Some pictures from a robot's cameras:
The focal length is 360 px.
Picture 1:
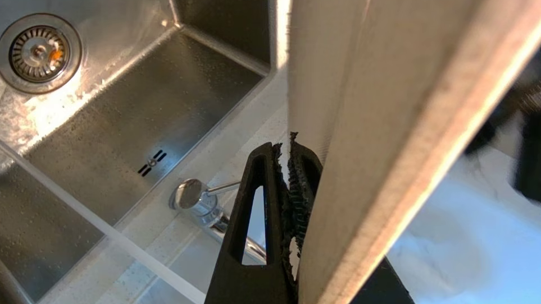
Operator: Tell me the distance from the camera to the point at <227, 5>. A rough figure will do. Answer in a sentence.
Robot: The scene depth at the point at <227, 5> is 56 cm.
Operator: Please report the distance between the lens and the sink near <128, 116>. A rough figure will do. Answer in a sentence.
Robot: The z-distance from the camera to the sink near <128, 116> is 56 cm.
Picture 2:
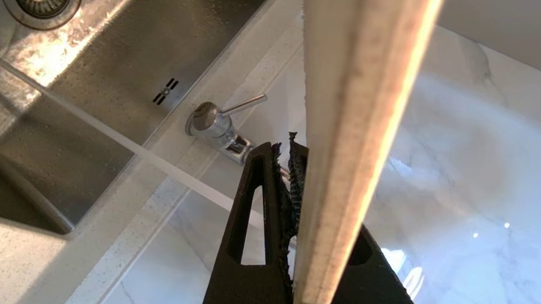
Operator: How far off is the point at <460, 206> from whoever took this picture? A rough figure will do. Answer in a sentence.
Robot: The depth of the point at <460, 206> is 57 cm.
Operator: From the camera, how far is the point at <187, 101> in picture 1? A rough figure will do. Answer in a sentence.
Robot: The camera's distance to the point at <187, 101> in picture 1 comes out to 58 cm.
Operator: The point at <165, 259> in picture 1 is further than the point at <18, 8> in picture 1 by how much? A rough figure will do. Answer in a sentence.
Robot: The point at <165, 259> in picture 1 is farther from the camera than the point at <18, 8> in picture 1 by 12 cm.
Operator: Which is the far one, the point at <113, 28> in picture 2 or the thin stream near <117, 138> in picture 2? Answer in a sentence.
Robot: Out of the point at <113, 28> in picture 2 and the thin stream near <117, 138> in picture 2, the one further from the camera is the point at <113, 28> in picture 2.
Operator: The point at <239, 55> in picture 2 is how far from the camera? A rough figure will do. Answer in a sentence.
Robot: Looking through the camera, the point at <239, 55> in picture 2 is about 59 cm away.
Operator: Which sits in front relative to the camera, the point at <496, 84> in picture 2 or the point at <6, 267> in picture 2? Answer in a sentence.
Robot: Looking at the point at <496, 84> in picture 2 and the point at <6, 267> in picture 2, the camera sits closer to the point at <6, 267> in picture 2.
